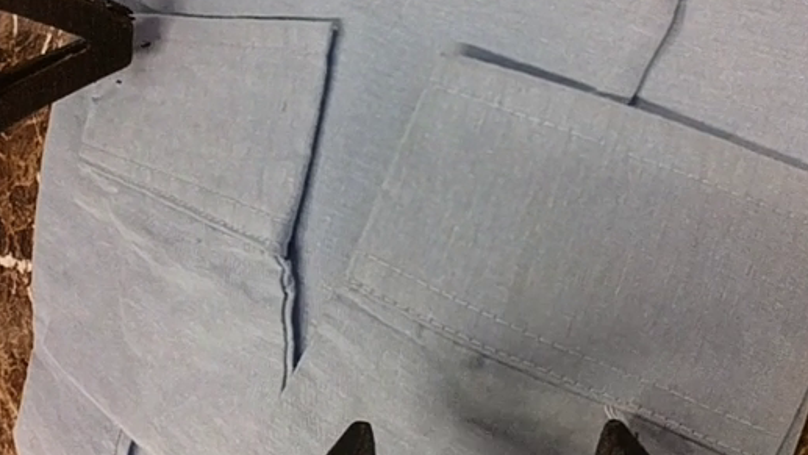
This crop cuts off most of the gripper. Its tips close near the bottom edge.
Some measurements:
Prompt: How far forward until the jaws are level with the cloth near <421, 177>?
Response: 4.4 cm.

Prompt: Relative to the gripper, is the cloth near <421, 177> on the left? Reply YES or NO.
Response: YES

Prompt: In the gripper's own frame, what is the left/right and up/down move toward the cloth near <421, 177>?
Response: 1.4 cm left, 3.6 cm up.

